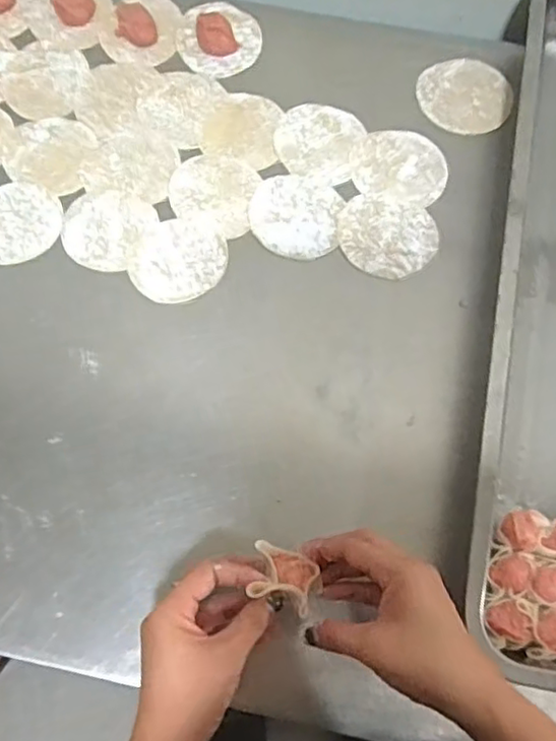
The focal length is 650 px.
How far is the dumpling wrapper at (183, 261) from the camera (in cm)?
54.2
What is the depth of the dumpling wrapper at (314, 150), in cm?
57.1
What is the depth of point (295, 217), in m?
0.551
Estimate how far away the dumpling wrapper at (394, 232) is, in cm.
54.8
